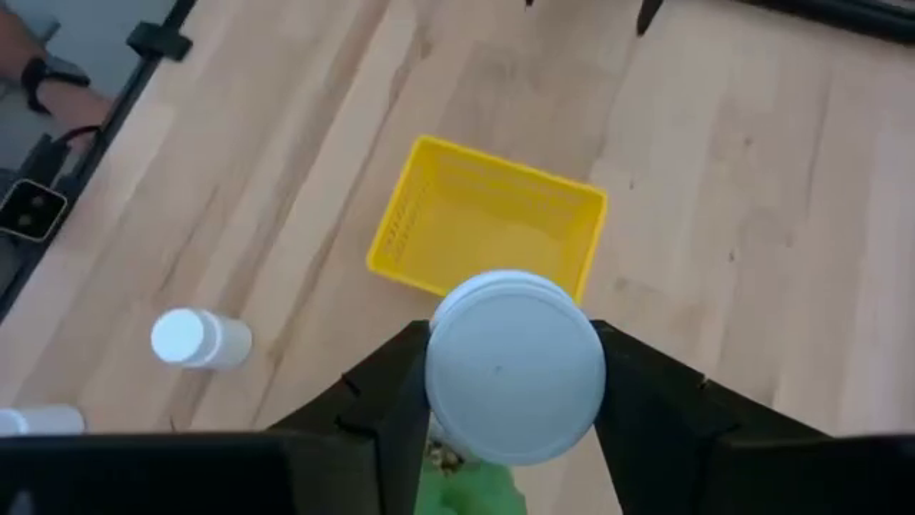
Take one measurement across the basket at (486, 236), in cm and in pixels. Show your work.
Physical span ≈ 15.4 cm
Edges: (389, 202), (591, 264)
Span in the image = √((591 − 389)² + (264 − 202)²) = 211 px
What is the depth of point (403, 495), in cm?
7.6
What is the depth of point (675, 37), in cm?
43.8
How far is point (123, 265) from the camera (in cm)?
39.2
